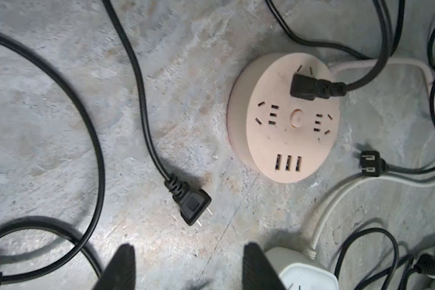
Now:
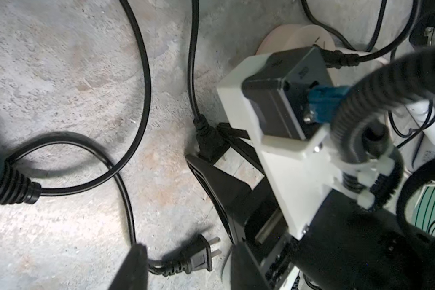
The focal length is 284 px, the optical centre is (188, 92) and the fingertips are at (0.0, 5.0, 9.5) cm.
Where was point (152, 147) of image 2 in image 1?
[124, 214]
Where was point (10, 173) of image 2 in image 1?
out of view
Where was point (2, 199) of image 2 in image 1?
out of view
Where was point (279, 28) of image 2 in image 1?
[256, 61]
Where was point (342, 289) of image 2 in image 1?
out of view
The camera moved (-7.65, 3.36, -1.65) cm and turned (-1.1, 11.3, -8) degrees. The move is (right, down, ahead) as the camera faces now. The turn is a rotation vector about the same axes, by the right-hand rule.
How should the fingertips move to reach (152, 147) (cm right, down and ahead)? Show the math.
Same point in image 1: (124, 214)
Lens distortion: small
Without the rotation = (124, 214) rotated by (1.1, -11.3, 8) degrees = (45, 202)
Shift in x = 45 - 152 = -107 px
Pixels from centre = 45 - 188 = -143 px
Depth = (focal length * move right - pixels from centre * move ahead) / shift = (284 * (-7.65) - (-143) * (-1.65)) / (-107) = (-2172.6 - 235.95) / (-107) = -2408.55 / (-107) = 22.5 cm
Right of the camera: about -2.8 cm
Down from the camera: about 4.1 cm
Offset = (right, down, depth) - fingertips = (-2.8, 4.1, 22.5) - (0.0, 5.0, 9.5) = (-2.8, -0.9, 13.0) cm
Between the fingers? no
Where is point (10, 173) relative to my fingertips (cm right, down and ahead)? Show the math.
Same point in image 1: out of view, so can't triangulate
Depth: about 15.4 cm
Right of the camera: about -9.7 cm
Down from the camera: about 4.1 cm
Offset = (right, down, depth) - fingertips = (-9.7, 4.1, 15.4) - (0.0, 5.0, 9.5) = (-9.7, -0.9, 5.9) cm
Between the fingers? no
